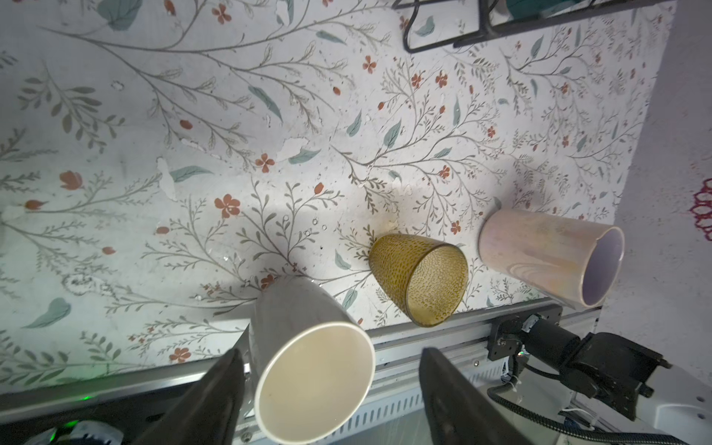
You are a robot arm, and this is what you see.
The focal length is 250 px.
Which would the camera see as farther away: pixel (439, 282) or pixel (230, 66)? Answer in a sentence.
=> Comparing pixel (230, 66) and pixel (439, 282), the more distant object is pixel (439, 282).
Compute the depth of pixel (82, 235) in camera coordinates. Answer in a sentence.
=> The distance between the lens and pixel (82, 235) is 176 millimeters.
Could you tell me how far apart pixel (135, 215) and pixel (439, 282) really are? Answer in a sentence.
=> The distance of pixel (135, 215) from pixel (439, 282) is about 256 millimeters.
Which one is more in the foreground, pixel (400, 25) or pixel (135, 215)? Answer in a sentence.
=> Between pixel (135, 215) and pixel (400, 25), the nearer to the camera turns out to be pixel (135, 215).
